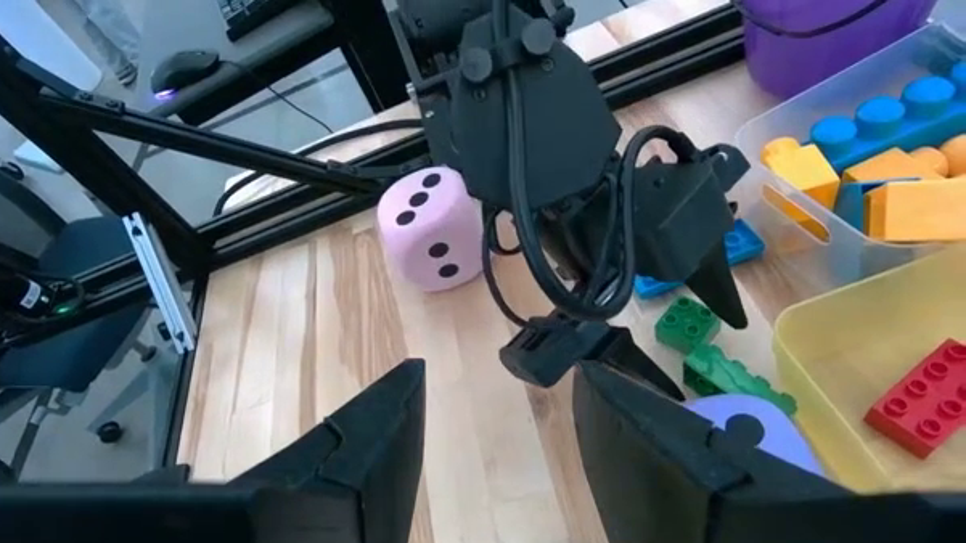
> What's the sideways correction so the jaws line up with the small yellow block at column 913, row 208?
right: 22.8 cm
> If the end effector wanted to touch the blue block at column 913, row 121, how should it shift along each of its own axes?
right: 30.5 cm, up: 4.0 cm, forward: 28.1 cm
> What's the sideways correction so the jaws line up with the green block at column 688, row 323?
right: 15.0 cm
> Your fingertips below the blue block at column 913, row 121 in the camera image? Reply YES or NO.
YES
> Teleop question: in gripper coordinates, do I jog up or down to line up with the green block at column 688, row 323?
down
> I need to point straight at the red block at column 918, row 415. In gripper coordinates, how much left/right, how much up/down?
right: 24.2 cm, down: 10.6 cm
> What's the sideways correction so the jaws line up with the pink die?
left: 3.2 cm
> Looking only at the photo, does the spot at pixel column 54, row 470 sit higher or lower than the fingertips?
lower
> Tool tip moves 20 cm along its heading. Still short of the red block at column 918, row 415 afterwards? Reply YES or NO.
NO
